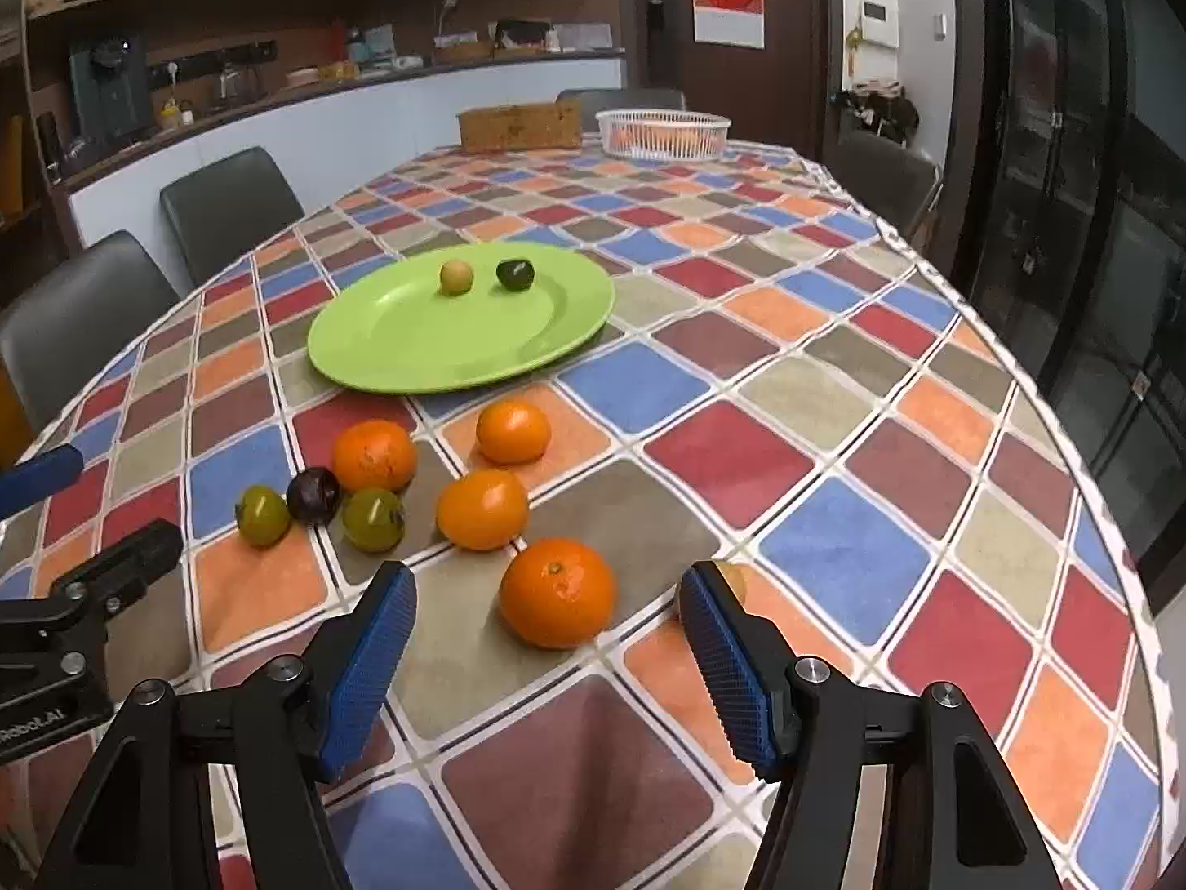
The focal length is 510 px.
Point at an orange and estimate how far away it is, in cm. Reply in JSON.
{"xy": [561, 590], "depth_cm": 15.8}
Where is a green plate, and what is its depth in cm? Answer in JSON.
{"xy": [388, 336], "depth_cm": 34.6}
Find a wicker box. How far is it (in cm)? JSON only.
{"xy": [529, 126], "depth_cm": 89.7}
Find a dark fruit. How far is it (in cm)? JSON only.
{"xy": [316, 491], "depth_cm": 21.2}
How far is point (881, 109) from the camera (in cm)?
136.1
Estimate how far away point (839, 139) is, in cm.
170.5
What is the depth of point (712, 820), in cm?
11.8
